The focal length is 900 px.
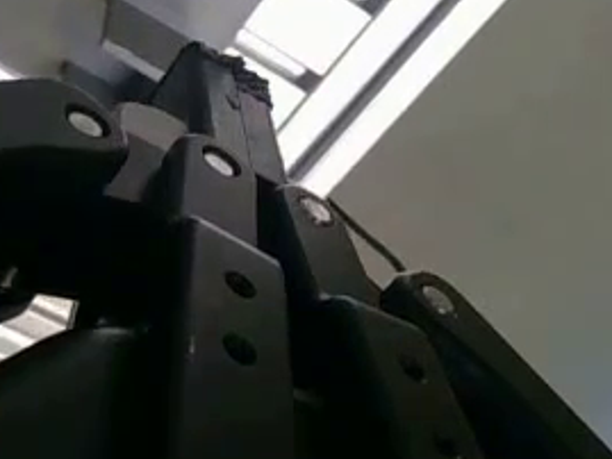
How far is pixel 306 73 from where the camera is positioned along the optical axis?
346mm

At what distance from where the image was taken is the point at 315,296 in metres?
0.10

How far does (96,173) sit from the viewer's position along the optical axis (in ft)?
0.34

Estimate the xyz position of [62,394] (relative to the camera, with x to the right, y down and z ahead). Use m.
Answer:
(-0.021, 0.014, 0.077)

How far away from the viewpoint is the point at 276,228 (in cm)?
11.7

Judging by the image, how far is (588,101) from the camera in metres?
1.37

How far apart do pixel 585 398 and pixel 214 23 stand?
162.0 centimetres

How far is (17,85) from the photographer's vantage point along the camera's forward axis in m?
0.10

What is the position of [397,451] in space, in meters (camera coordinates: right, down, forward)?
(0.008, 0.019, 0.084)

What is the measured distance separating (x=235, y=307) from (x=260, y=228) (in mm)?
30

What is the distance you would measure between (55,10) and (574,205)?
1.29m

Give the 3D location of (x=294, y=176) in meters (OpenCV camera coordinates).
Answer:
(-0.005, -0.023, 0.375)

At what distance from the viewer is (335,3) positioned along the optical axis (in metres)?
0.33

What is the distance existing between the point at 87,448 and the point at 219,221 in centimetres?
3.5

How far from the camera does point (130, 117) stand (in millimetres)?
131

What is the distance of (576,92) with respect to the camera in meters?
1.36
